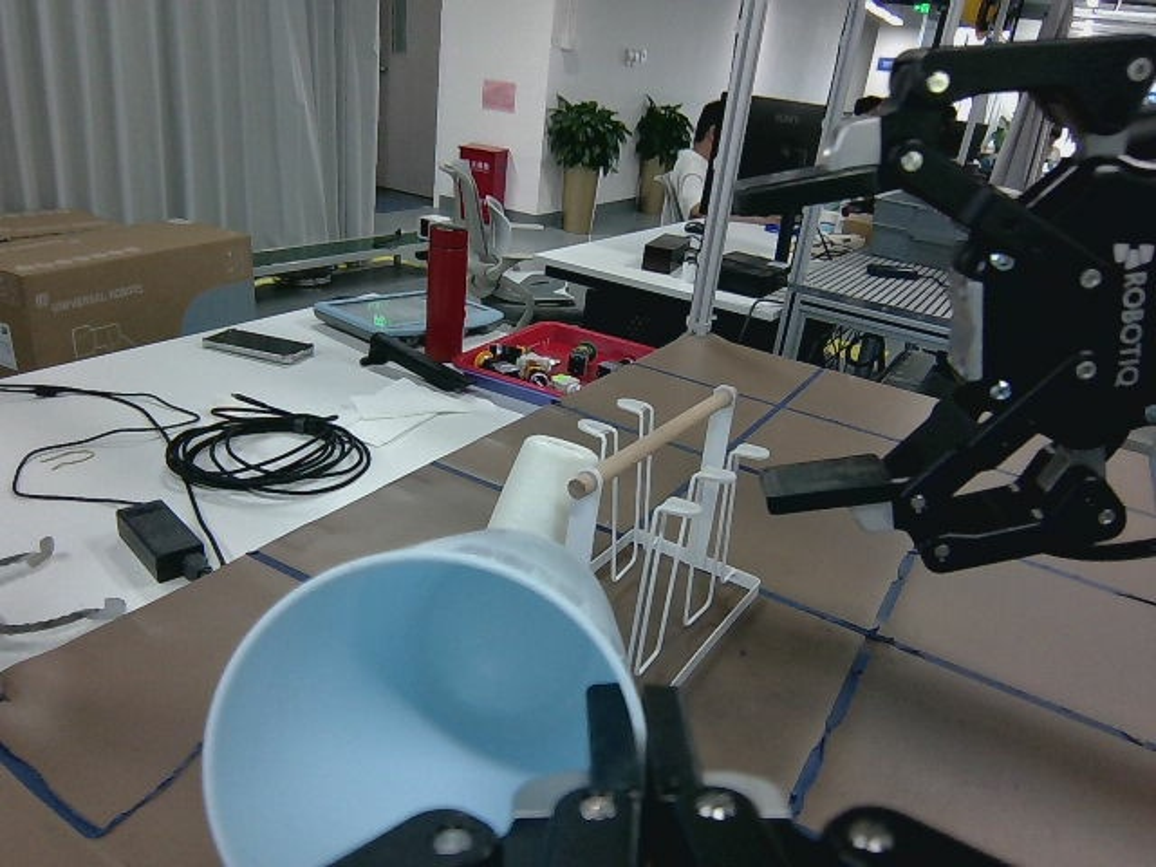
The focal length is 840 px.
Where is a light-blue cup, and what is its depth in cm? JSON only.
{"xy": [416, 681], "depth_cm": 20.7}
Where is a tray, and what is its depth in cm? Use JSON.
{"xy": [548, 338], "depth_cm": 152.1}
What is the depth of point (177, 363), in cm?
127.9
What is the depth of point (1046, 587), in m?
0.819
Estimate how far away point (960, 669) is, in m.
0.685
